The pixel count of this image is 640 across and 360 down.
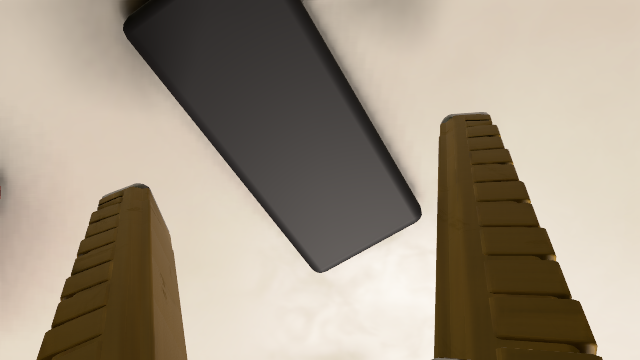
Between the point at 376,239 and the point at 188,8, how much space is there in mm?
161

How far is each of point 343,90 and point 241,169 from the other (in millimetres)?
69

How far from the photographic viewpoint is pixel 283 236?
25.2cm

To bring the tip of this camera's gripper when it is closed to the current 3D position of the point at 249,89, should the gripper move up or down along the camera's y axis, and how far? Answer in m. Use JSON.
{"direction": "up", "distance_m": 0.045}

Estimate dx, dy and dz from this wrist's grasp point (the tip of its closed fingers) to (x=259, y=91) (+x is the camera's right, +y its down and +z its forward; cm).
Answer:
(-2.2, -4.4, 2.9)

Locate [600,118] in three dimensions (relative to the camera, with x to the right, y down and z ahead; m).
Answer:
(0.167, -0.037, 0.234)

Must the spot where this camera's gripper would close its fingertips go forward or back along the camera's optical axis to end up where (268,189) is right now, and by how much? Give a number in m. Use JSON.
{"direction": "forward", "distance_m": 0.052}

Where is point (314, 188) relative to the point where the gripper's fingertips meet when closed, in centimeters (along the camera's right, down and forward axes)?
(0.6, 0.5, 5.4)

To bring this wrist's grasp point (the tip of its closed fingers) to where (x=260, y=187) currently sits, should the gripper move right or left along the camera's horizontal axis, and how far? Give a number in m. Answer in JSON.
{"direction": "left", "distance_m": 0.025}

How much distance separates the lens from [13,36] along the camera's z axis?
0.192 meters

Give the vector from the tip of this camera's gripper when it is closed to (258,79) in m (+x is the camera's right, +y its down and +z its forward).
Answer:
(-0.022, -0.049, 0.027)

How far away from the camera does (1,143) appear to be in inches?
8.40

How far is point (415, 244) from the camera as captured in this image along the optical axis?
0.263 metres

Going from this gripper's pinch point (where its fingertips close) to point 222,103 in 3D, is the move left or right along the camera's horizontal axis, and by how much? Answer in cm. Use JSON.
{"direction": "left", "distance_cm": 4.1}

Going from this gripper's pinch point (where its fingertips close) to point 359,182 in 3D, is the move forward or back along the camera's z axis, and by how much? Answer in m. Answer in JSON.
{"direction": "forward", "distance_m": 0.055}

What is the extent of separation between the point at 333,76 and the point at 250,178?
0.233 feet

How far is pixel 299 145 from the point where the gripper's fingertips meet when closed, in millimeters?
46

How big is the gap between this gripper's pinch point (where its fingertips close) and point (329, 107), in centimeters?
5.3

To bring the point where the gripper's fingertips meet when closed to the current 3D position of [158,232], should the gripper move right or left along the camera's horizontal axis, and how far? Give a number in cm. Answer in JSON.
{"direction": "left", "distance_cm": 4.9}

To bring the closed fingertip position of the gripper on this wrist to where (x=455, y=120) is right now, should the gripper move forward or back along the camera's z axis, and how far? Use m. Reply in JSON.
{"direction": "back", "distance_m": 0.018}
